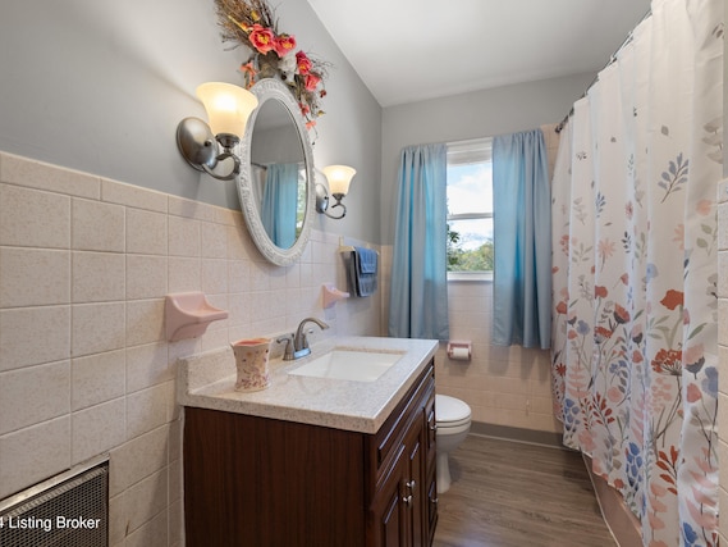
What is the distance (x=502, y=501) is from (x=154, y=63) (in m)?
2.37

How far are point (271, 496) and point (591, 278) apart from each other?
1.72m

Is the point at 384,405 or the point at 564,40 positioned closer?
the point at 384,405

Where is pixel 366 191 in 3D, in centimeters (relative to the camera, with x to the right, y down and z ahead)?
(2, -60, 237)

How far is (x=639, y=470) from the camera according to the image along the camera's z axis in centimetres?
116

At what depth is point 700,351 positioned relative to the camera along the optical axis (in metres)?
0.80

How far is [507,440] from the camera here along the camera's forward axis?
2.34m

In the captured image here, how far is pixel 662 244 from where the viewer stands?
1.00 m

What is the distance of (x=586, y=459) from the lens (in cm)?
189

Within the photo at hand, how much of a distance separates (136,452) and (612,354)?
5.72 ft

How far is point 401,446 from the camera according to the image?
1015 millimetres

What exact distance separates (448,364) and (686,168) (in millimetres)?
1863

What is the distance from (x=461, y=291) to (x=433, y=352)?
1.08 metres

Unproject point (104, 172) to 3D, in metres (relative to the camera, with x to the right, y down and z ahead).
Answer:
(-0.62, -0.24, 0.78)

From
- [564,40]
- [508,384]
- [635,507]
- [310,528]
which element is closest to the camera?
[310,528]

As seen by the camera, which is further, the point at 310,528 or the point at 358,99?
the point at 358,99

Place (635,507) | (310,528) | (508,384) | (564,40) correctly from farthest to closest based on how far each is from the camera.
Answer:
(508,384) > (564,40) > (635,507) > (310,528)

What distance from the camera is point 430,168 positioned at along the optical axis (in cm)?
248

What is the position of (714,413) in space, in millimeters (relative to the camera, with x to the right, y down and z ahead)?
(850, 338, 777)

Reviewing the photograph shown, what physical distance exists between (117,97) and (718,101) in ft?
4.96

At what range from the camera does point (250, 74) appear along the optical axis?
3.95 feet

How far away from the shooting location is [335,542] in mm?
789

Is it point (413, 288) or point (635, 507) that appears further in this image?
point (413, 288)
